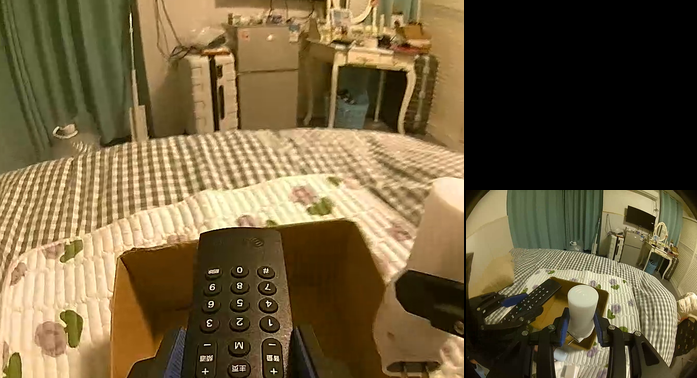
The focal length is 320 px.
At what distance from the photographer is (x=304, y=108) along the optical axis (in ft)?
7.658

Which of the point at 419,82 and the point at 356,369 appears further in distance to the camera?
the point at 419,82

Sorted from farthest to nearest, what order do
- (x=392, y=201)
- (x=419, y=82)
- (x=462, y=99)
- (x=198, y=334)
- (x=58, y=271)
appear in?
(x=419, y=82), (x=462, y=99), (x=392, y=201), (x=58, y=271), (x=198, y=334)

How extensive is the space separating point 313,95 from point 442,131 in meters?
1.110

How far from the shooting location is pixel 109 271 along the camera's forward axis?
1.241ft

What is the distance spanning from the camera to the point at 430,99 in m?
2.185

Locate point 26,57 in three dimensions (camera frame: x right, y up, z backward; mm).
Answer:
(-1375, 980, -1733)

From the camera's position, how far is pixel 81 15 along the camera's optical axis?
1.741 m

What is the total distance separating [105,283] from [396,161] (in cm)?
51.0

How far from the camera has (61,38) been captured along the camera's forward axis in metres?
1.786

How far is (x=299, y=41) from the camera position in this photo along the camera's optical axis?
2.014 metres

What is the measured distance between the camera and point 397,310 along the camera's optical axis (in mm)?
120

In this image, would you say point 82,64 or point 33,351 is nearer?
point 33,351

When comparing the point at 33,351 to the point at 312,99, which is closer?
the point at 33,351

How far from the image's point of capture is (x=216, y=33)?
70.17 inches

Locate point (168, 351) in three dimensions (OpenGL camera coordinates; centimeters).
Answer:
(-2.1, -5.2, -9.3)

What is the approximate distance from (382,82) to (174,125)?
1.690 metres

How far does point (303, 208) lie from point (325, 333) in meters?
0.202

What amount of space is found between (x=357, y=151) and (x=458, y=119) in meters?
2.104

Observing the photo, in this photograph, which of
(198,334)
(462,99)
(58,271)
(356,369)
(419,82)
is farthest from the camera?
(419,82)

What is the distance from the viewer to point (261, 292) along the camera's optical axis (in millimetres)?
124

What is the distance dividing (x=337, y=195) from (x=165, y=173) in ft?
0.916

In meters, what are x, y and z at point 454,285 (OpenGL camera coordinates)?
(0.080, -0.030, -0.091)
